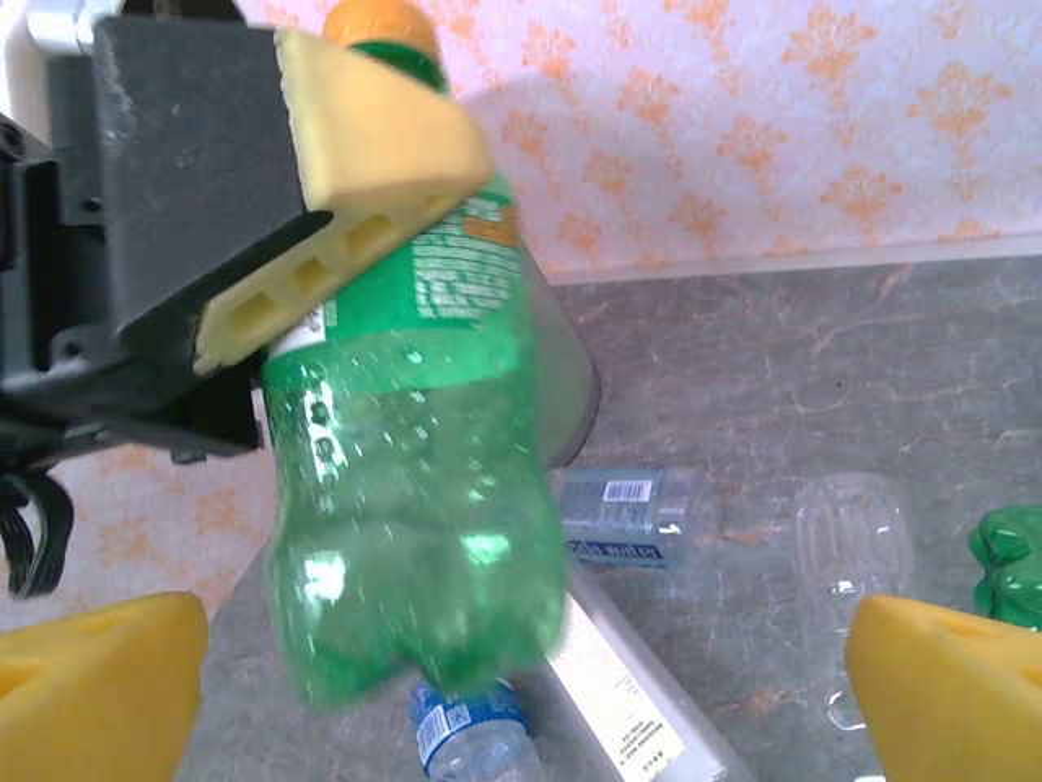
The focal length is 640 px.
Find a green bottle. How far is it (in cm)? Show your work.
Position in the image: (417, 549)
Edges: (277, 462), (535, 426)
Size in the image = √((535 − 277)² + (462 − 426)²) = 260 px
Physical size ≈ 5.3 cm
Distance from the camera = focal length × physical size ÷ size in the image = 640 × 5.3 ÷ 260 = 13.0 cm
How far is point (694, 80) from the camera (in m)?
0.500
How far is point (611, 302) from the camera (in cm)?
64.6
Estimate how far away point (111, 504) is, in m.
0.649
